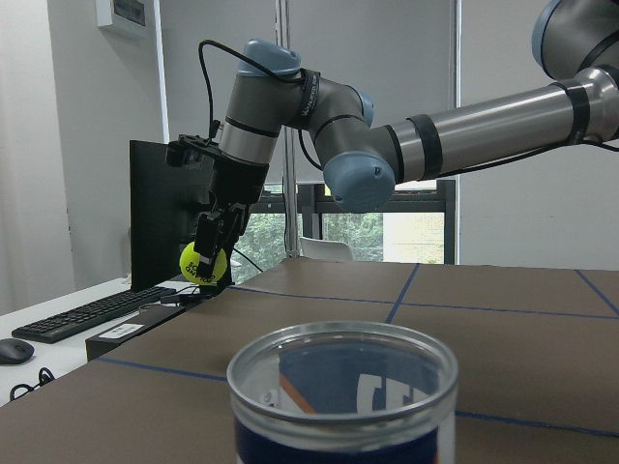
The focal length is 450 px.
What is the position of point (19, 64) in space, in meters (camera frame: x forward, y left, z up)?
(2.068, 1.342, 0.787)

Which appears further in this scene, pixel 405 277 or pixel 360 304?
pixel 405 277

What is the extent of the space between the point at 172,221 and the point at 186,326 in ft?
1.110

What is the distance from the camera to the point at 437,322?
0.807 meters

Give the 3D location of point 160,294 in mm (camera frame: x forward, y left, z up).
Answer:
(1359, 452, -183)

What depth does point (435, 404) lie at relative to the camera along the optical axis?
0.566 feet

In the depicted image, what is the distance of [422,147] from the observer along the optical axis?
52.2 cm

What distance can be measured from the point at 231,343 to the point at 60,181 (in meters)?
1.762

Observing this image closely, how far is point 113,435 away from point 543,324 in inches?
27.14

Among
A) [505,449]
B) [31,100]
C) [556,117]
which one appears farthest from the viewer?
[31,100]

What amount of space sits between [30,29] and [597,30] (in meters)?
2.302

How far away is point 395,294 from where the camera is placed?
983 millimetres

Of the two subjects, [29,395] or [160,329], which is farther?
[160,329]

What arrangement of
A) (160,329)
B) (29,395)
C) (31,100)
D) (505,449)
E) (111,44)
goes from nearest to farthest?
(505,449) < (29,395) < (160,329) < (31,100) < (111,44)

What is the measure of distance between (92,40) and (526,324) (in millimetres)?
2357

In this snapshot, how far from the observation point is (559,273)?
3.698 feet

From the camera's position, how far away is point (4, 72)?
2098 mm

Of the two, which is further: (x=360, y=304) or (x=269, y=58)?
(x=360, y=304)

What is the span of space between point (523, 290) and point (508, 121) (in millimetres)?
584

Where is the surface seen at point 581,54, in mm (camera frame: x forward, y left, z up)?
(560, -341, 225)

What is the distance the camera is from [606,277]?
106.8cm

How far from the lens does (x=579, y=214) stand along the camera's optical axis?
2.122 meters

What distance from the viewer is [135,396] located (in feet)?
1.860
